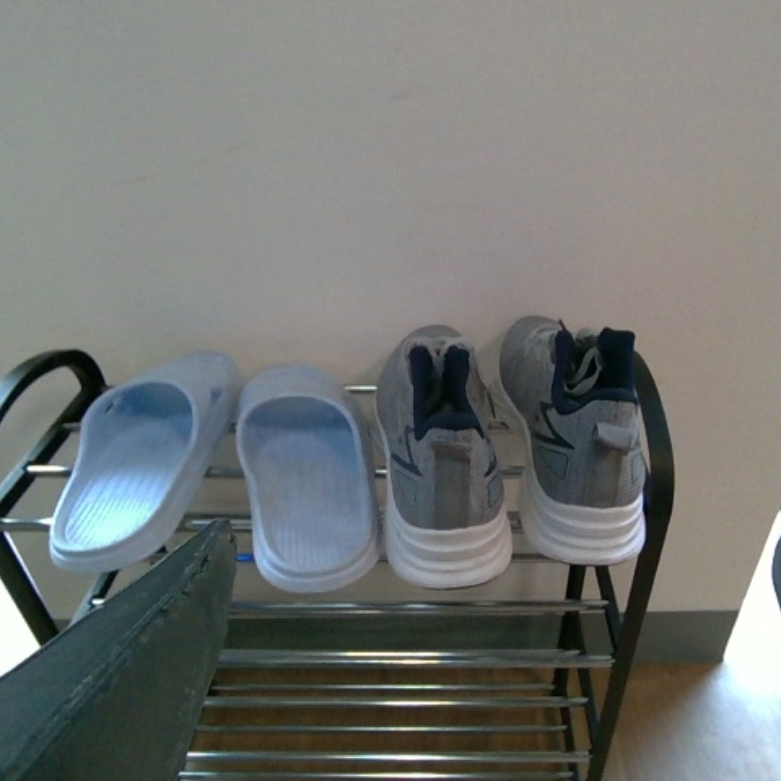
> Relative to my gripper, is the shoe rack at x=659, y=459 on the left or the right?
Right.
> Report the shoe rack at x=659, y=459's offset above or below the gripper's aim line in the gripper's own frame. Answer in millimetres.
184 mm down.
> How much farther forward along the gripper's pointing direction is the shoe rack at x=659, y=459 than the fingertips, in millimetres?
280 mm.
